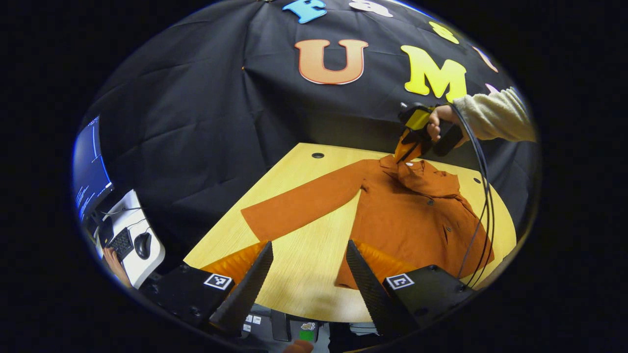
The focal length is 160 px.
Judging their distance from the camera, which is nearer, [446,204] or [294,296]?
[294,296]

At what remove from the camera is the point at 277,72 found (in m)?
0.517

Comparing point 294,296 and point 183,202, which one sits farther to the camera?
point 183,202

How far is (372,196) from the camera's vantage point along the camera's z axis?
16.12 inches

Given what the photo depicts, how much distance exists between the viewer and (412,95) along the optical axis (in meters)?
0.442

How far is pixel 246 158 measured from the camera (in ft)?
2.477

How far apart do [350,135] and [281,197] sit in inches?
17.76

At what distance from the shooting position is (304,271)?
0.224 meters

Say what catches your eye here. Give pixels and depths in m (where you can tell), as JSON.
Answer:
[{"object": "cable", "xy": [488, 196]}, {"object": "monitor", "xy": [88, 171]}, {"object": "orange jacket", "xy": [417, 220], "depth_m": 0.309}, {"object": "yellow table", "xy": [299, 274], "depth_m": 0.218}]

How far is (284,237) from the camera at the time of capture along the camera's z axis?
0.954 feet

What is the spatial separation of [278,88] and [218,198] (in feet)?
2.313

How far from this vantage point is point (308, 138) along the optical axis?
0.730m

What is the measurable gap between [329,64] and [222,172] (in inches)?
29.94

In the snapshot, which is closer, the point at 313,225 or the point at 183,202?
the point at 313,225

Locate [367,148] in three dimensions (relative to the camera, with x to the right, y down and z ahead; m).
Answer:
(0.253, -0.165, 0.679)

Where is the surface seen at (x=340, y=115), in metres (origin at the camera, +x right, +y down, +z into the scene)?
(0.119, -0.306, 0.599)

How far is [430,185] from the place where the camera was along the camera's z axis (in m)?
0.428

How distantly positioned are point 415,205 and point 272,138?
70.5 centimetres
